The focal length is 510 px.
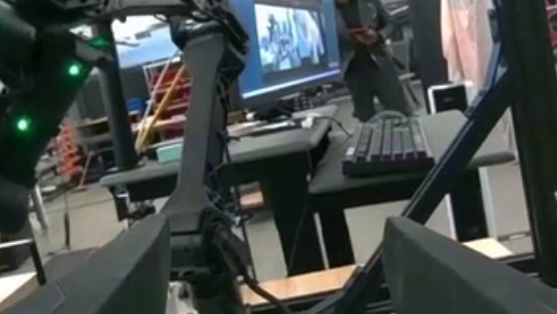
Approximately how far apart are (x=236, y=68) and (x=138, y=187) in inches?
20.42

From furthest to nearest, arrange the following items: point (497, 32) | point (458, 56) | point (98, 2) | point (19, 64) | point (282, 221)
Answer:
1. point (458, 56)
2. point (282, 221)
3. point (497, 32)
4. point (98, 2)
5. point (19, 64)

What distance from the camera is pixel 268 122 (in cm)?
126.1

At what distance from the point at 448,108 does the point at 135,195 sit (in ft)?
4.410

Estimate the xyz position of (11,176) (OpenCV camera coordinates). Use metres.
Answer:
(-0.214, 0.016, 0.392)

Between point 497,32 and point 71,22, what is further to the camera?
point 497,32

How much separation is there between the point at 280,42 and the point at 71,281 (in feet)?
3.311

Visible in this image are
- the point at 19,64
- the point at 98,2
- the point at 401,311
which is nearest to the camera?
the point at 401,311

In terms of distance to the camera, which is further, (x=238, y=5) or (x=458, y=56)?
(x=458, y=56)

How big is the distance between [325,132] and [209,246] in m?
0.613

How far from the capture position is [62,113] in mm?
406

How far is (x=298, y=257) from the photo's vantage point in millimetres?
996

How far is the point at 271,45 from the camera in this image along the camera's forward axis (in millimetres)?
1005

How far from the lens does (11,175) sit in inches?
15.41

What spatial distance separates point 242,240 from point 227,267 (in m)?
0.046

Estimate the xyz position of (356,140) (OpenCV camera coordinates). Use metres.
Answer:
(0.161, -0.035, 1.094)

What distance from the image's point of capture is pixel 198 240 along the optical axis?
1.730 ft

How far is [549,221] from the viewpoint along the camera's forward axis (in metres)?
0.530

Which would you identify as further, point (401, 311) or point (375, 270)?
point (375, 270)

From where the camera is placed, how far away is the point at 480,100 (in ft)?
1.699

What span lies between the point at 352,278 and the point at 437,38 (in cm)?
448.7

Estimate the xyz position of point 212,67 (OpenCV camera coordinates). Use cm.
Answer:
(-8.0, -10.7, 61.0)

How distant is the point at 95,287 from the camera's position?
7.1 cm
